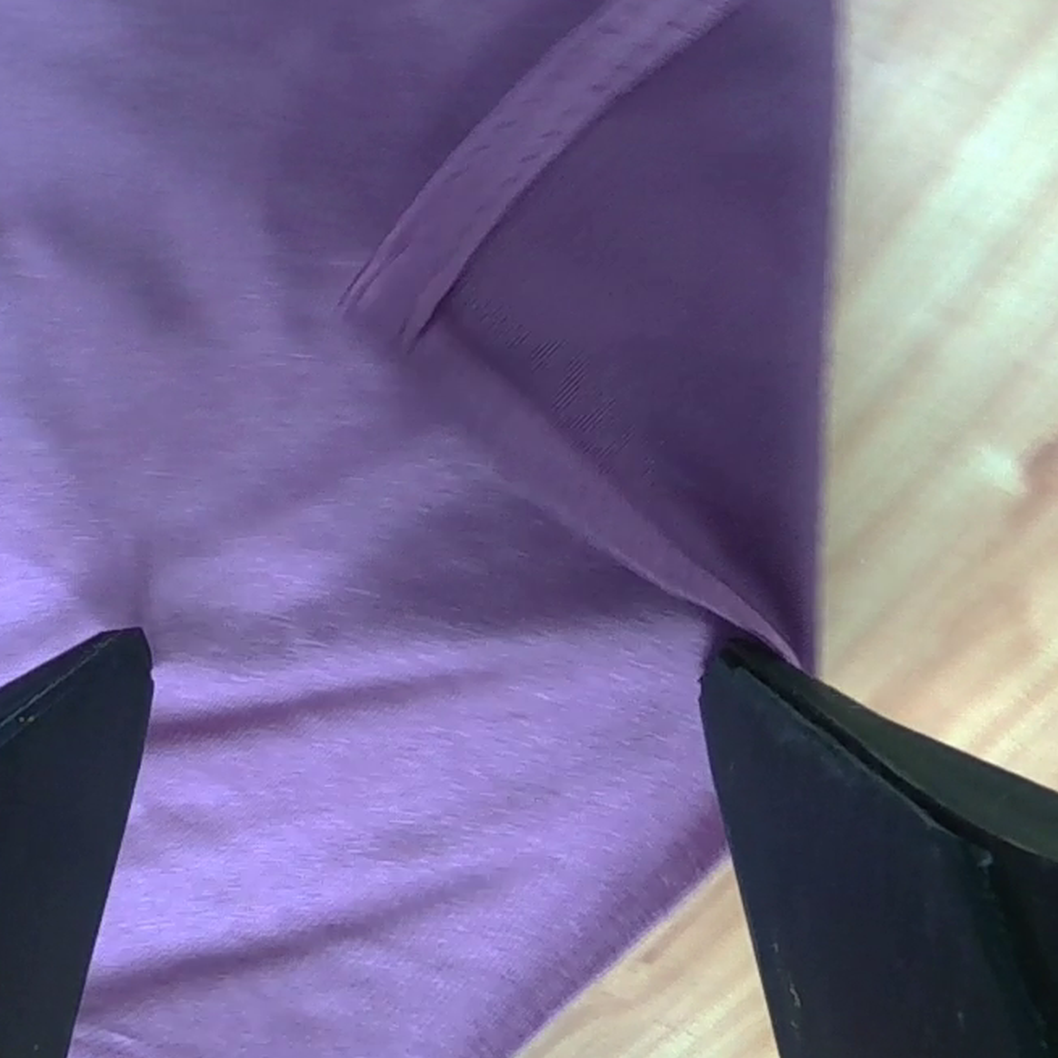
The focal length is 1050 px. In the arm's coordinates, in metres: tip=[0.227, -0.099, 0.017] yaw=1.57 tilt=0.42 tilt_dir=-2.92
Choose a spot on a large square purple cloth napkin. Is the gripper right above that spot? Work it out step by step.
Large square purple cloth napkin: at (21, 304)
Where the gripper would land: (428, 635)
Error right in the image ≈ -0.053 m
Error up in the image ≈ 0.050 m
Image right, in the arm's axes = (cos(yaw), sin(yaw)) = (cos(1.57), sin(1.57)) = (0.001, 1.000)
Image up, in the arm's axes = (-sin(yaw), cos(yaw)) = (-1.000, 0.001)
Move = error right × image right + error up × image up = -0.053 × (0.001, 1.000) + 0.050 × (-1.000, 0.001) = (-0.050, -0.053) m
New position = tip + move = (0.227, -0.099) + (-0.050, -0.053) = (0.177, -0.152) m
Length of the move = √((-0.050)² + (-0.053)²) = 0.073 m
Lined up (within 0.02 m)? 0.073 ≥ 0.02, so no
